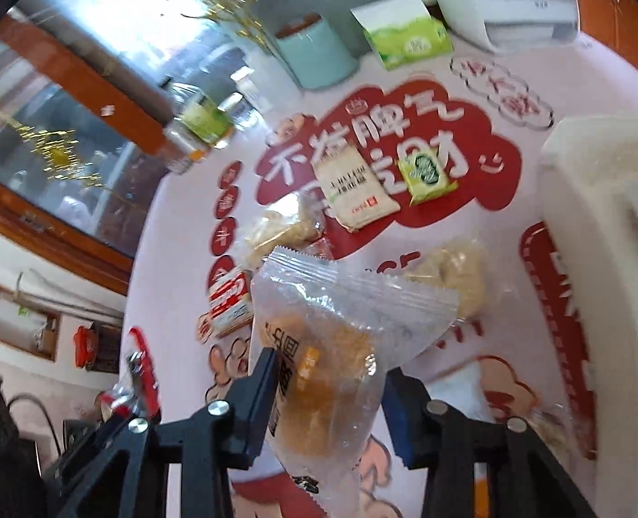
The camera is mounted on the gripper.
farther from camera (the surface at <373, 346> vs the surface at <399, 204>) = The surface at <399, 204>.
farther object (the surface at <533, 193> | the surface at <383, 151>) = The surface at <383, 151>.
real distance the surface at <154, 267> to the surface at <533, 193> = 58cm.
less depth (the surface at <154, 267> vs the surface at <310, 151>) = The surface at <310, 151>.
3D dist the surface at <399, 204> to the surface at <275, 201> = 16cm.
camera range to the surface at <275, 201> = 35cm.
